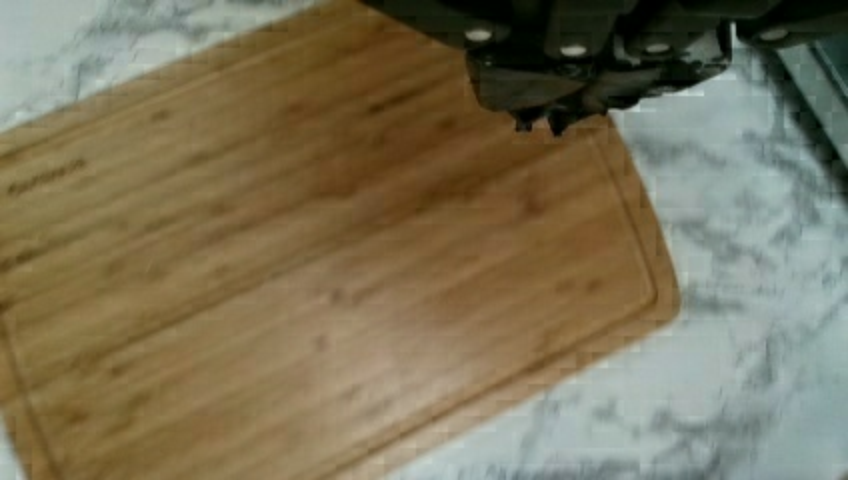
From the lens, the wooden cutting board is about 39.6 cm away.
